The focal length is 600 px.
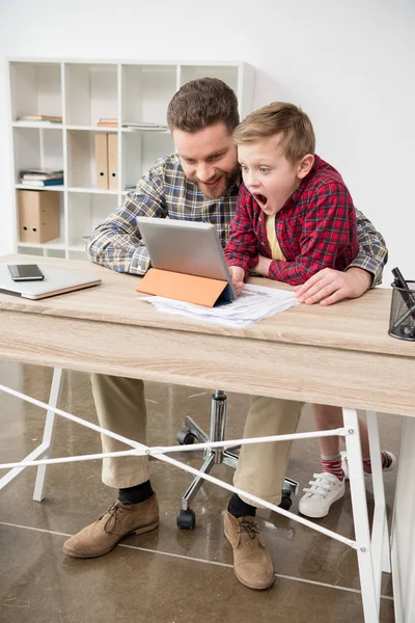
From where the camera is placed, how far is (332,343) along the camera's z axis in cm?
111

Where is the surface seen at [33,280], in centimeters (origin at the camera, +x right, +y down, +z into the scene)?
(-40, -7, 138)

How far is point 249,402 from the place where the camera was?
277 centimetres

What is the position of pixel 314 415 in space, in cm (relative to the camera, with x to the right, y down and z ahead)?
(35, 34, 192)

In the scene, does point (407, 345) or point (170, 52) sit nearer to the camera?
point (407, 345)

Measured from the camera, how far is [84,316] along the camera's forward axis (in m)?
1.22

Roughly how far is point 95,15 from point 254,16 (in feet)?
3.29

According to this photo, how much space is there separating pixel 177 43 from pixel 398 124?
1.42 metres

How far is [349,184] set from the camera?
362 centimetres

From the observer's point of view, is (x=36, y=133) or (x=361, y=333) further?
(x=36, y=133)

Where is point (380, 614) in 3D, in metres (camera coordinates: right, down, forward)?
(0.43, 0.76, 1.50)

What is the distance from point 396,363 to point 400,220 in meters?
2.72

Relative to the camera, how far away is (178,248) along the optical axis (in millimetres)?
1313

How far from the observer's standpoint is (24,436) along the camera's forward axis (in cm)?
234

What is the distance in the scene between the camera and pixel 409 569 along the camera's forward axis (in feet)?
4.26

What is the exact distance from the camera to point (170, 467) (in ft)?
7.19

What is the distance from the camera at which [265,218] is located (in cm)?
165

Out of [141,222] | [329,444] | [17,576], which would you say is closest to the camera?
[141,222]

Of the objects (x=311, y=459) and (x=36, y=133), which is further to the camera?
(x=36, y=133)

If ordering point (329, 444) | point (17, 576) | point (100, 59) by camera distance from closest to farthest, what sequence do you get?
1. point (17, 576)
2. point (329, 444)
3. point (100, 59)

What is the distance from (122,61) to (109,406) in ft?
8.00

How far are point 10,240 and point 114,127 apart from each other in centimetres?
128

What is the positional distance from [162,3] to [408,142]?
1.70m
